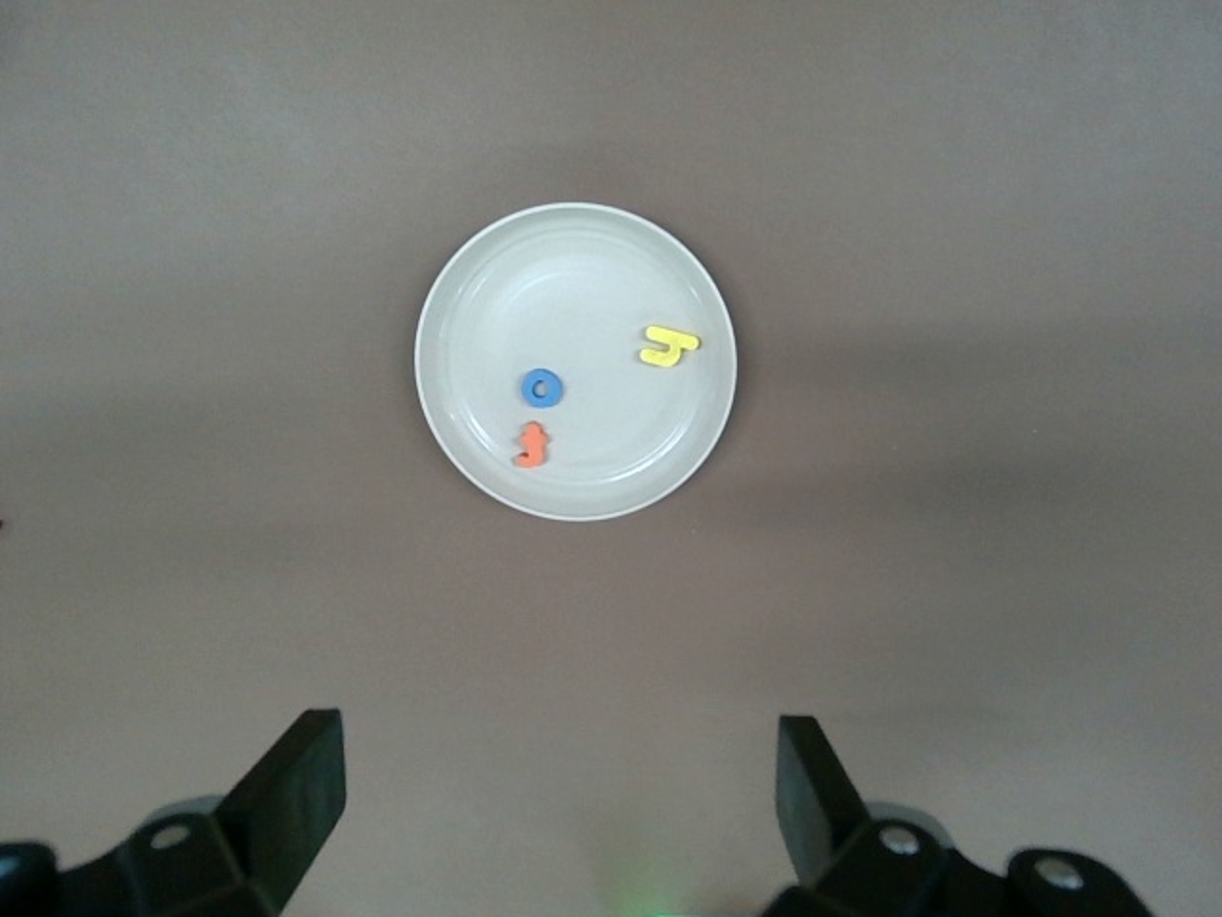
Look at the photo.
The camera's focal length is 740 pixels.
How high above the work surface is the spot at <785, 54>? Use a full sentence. Measured up from the work surface, the spot at <785, 54> is at 0.0 inches.
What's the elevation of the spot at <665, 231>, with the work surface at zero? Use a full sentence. The spot at <665, 231> is 1.0 inches above the work surface.
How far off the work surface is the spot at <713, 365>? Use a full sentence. Measured up from the work surface, the spot at <713, 365> is at 0.6 inches.
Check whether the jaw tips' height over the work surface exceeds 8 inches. Yes
